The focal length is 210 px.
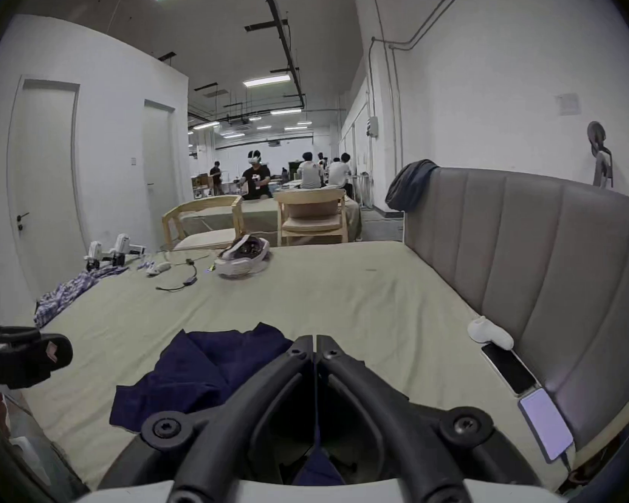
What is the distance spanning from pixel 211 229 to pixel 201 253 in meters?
1.210

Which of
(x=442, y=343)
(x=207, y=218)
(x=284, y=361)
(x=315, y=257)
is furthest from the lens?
(x=207, y=218)

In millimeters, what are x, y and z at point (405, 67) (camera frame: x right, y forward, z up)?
(1604, 2619, 3213)

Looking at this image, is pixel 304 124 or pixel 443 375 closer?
pixel 443 375

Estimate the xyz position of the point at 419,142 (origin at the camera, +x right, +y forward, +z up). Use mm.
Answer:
(1795, 3072, 1846)

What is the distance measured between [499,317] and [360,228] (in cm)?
191.2

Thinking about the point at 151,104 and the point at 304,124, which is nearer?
the point at 151,104

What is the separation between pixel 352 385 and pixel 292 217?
1.812 m

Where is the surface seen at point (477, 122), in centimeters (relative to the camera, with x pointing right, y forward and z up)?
(176.5, 158.8, 137.5)

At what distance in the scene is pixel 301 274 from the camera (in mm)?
782

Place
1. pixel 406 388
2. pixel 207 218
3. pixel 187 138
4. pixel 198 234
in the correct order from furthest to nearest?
1. pixel 187 138
2. pixel 207 218
3. pixel 198 234
4. pixel 406 388

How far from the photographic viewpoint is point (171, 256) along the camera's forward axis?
1046 mm

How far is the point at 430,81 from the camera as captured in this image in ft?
7.305

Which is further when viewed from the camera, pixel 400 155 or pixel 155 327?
pixel 400 155

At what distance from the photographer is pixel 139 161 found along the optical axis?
2153mm

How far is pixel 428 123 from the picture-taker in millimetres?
2647

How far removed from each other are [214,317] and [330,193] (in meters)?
1.178

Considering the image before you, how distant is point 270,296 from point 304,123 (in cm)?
737.8

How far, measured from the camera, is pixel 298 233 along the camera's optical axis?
5.549 ft

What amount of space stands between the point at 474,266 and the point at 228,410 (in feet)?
2.087

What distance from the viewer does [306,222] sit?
173.4cm

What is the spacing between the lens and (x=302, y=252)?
1.004 meters

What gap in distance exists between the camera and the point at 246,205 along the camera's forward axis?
250.9 centimetres
